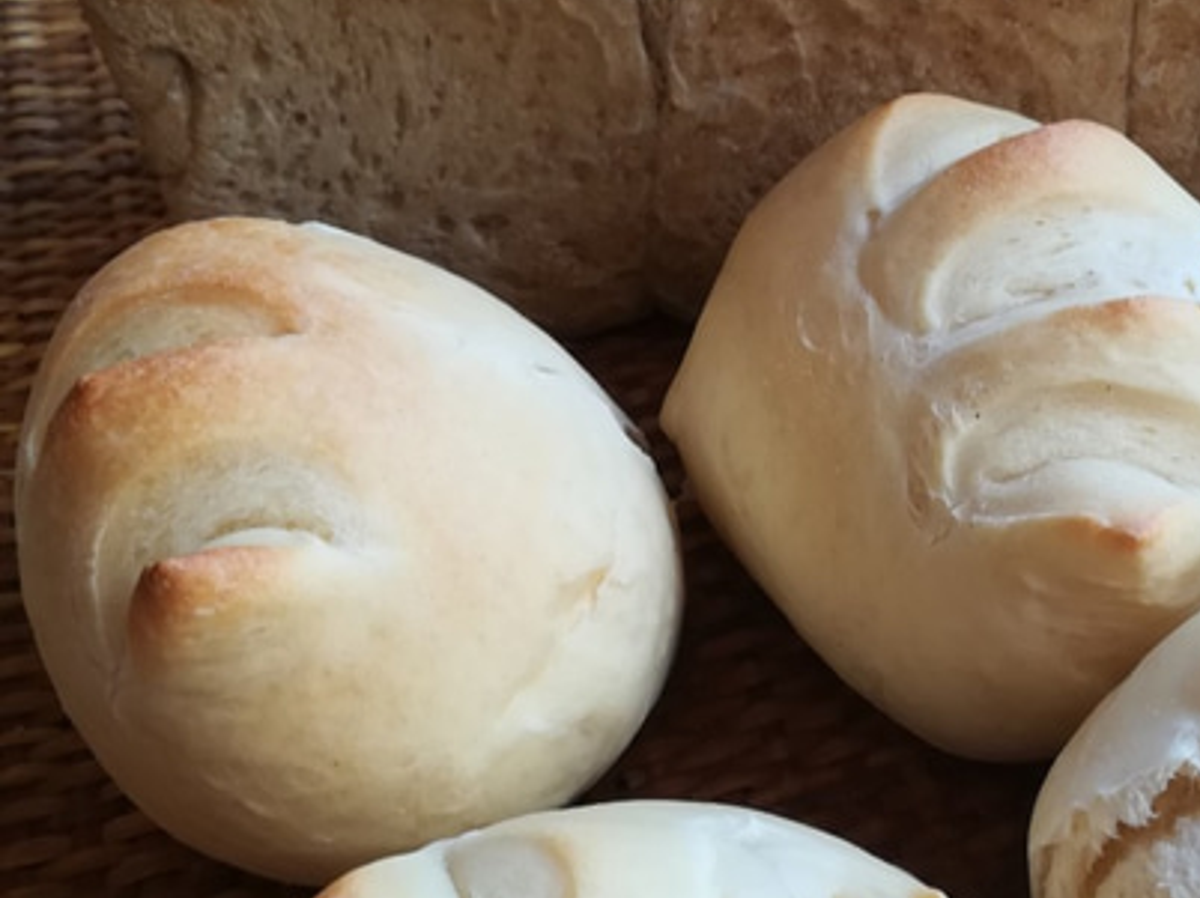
The round white bun at (332, 547) — depth? (in centimeters) Number only.
Answer: 31.4
How much distance lies between the round white bun at (332, 547) and the point at (553, 490), point to point? (in centimeters) Number only.
Answer: 3.1
Please tell me the depth of the point at (70, 798) as seen from the camera. (in centimeters) Number only.
Answer: 35.1
Depth to the point at (410, 374), please. (in centimeters) Number only.
Answer: 32.9
Looking at this photo, what's the depth of the point at (94, 562)? (in centimeters) Number only.
Answer: 31.7
Camera-to-point at (553, 490) range? (in centimeters) Number only.
Answer: 33.4
